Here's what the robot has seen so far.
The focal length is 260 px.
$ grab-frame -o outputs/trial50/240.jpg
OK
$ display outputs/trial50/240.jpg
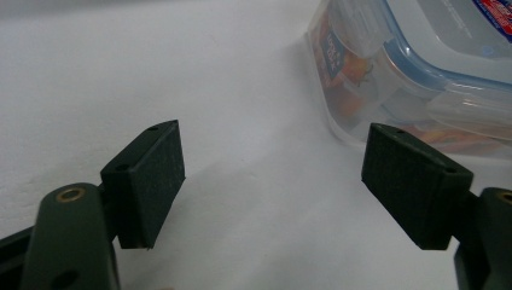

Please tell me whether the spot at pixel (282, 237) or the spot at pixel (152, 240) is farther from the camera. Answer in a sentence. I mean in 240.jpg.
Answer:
Measured from the camera, the farther of the spot at pixel (282, 237) and the spot at pixel (152, 240) is the spot at pixel (282, 237).
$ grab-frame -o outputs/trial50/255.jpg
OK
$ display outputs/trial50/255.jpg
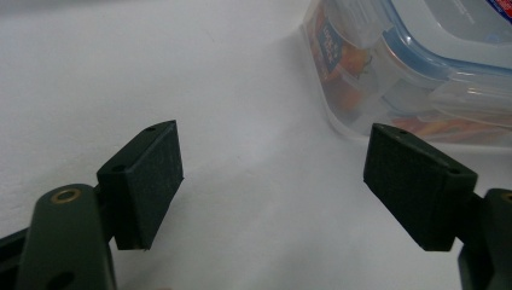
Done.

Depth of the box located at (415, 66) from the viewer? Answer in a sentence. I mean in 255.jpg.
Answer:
The box located at (415, 66) is at a depth of 4.6 inches.
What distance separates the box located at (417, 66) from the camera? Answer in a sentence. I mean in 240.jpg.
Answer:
The box located at (417, 66) lies at roughly 4.5 inches from the camera.
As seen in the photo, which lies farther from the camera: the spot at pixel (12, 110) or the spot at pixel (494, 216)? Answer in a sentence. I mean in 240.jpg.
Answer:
Between the spot at pixel (12, 110) and the spot at pixel (494, 216), the greater distance from the camera belongs to the spot at pixel (12, 110).
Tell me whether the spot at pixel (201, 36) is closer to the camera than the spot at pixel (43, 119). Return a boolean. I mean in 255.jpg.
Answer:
False
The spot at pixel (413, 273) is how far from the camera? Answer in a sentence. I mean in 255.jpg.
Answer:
By my estimate, the spot at pixel (413, 273) is 5.1 inches from the camera.
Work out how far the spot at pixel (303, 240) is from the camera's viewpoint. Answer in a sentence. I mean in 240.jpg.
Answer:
By my estimate, the spot at pixel (303, 240) is 4.9 inches from the camera.
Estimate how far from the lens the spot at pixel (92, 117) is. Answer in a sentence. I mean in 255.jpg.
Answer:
Relative to the camera, the spot at pixel (92, 117) sits at a depth of 4.8 inches.
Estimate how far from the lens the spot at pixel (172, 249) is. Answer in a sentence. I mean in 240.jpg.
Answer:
The distance from the camera to the spot at pixel (172, 249) comes out to 4.2 inches.
